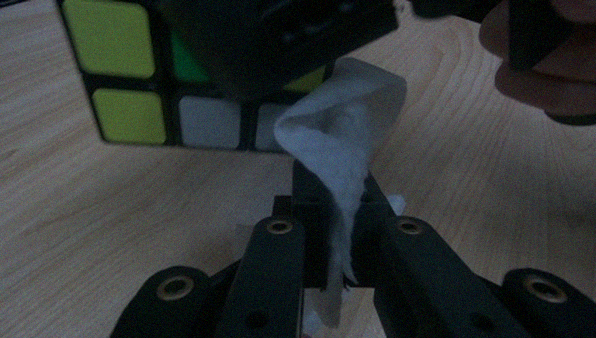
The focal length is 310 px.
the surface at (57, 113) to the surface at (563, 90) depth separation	9.6 cm.
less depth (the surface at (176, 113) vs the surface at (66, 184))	The surface at (176, 113).
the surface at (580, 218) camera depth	17.2 cm.
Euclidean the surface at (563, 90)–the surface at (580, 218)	11.4 cm.
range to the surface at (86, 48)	6.1 cm.
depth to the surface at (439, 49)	28.9 cm.
